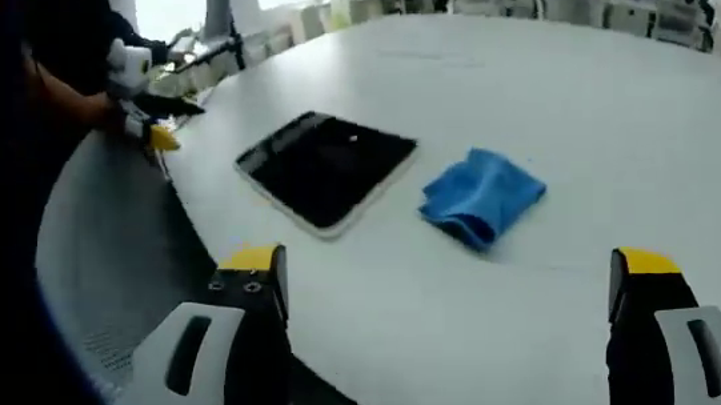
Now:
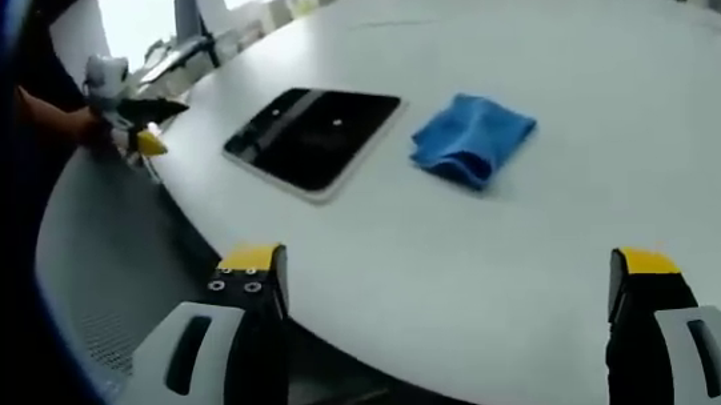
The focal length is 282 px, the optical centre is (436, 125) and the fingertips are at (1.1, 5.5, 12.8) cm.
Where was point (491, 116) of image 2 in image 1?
[504, 177]
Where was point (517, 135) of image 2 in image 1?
[526, 200]
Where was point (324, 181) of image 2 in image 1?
[332, 219]
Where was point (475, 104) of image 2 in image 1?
[489, 162]
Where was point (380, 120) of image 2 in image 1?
[394, 163]
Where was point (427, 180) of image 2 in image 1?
[433, 234]
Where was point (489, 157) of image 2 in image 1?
[495, 222]
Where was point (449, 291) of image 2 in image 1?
[443, 343]
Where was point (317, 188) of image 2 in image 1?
[325, 225]
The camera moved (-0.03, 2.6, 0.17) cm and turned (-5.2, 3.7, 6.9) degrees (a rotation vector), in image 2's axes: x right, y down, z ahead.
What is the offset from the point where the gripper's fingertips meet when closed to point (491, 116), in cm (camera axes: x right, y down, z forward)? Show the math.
Same point in image 1: (504, 177)
Lens distortion: small
Without the rotation = (504, 177) rotated by (5.2, -3.7, -6.9) degrees = (488, 143)
Parallax in y = 143 - 116 = 27 px
Pixels from centre = 143 - 125 = 18 px
Depth = (focal length * move down - pixels from centre * move ahead) / parallax = (282 * 2.6 - 18 * 0.17) / 27 = (733.2 - 3.06) / 27 = 730.14 / 27 = 27.0 cm
Right of the camera = (x - centre x) * depth / focal length = (491 - 436) * 27.0 / 282 = 5.3 cm
Down from the camera = (y - centre y) * depth / focal length = (116 - 125) * 27.0 / 282 = -0.9 cm
Offset = (right, down, depth) - fingertips = (5.3, -0.9, 27.0) - (1.1, 5.5, 12.8) = (4.2, -6.4, 14.2) cm
Is that point where the fingertips would close? no
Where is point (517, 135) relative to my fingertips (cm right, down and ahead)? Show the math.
Same point in image 1: (526, 200)
Lens distortion: too large to triangulate
Depth ~ 24.9 cm
Right of the camera ~ 7.4 cm
Down from the camera ~ 0.9 cm
Offset = (right, down, depth) - fingertips = (7.4, 0.9, 24.9) - (1.1, 5.5, 12.8) = (6.3, -4.6, 12.1) cm
Is that point where the fingertips would close? no
